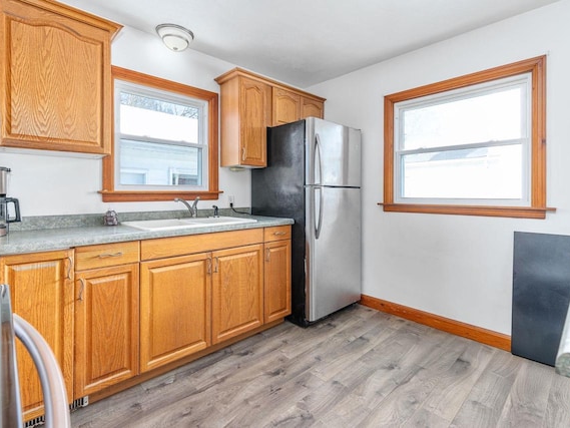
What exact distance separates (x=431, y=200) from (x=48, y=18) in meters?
3.00

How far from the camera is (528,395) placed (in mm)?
1855

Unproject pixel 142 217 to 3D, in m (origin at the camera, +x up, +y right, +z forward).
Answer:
(-0.02, -1.14, 2.50)

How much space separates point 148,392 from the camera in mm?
1852

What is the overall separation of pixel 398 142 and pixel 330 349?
1974mm

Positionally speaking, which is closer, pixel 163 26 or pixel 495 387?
pixel 495 387

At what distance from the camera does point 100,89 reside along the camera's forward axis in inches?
76.1

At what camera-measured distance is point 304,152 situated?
2.69m

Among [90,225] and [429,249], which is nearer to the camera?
[90,225]

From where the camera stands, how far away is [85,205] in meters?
2.20

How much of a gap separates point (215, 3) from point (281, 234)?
1.78 m

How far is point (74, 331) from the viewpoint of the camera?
163 cm

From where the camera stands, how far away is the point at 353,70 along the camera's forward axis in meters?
3.30

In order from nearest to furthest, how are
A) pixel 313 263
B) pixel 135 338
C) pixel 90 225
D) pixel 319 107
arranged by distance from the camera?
1. pixel 135 338
2. pixel 90 225
3. pixel 313 263
4. pixel 319 107

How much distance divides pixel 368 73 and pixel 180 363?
3079 mm

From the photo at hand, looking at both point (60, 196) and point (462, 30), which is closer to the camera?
point (60, 196)

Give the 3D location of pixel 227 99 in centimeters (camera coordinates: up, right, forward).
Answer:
(105, -53, 288)

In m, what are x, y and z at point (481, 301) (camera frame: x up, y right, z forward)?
(-0.69, 1.56, 2.53)

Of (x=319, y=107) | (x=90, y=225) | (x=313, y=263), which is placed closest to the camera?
(x=90, y=225)

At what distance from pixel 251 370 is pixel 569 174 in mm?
2478

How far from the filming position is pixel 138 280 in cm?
185

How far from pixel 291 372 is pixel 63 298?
4.61ft

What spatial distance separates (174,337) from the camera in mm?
2021
